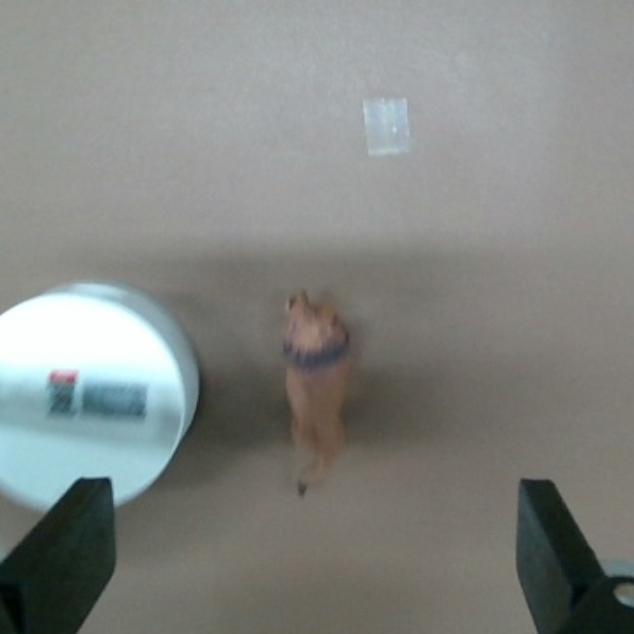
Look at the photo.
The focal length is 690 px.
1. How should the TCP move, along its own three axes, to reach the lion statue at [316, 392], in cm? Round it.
1 left / 3 down / 18 forward
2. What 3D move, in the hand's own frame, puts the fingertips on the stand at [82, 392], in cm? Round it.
14 left / 4 down / 20 forward
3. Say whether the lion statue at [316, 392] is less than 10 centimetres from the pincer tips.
No
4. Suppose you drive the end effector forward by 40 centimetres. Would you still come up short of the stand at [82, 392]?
No
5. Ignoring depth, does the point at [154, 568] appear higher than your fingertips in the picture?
No
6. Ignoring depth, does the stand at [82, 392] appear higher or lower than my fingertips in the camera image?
Higher
